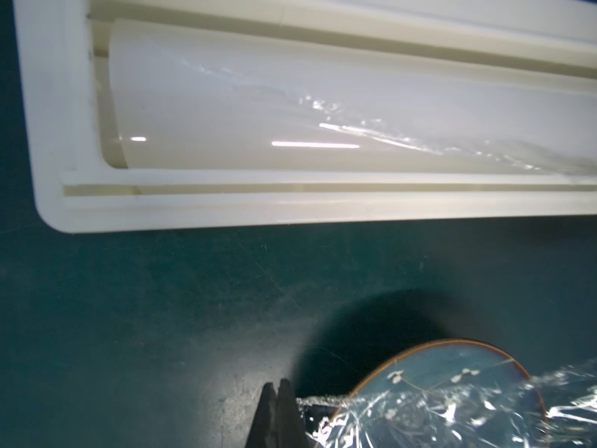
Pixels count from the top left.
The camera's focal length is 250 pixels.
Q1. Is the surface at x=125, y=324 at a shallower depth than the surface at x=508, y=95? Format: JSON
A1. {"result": true}

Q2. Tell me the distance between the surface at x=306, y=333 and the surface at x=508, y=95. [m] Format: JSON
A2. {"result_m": 0.222}

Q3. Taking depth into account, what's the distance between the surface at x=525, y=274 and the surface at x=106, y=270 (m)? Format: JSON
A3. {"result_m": 0.322}

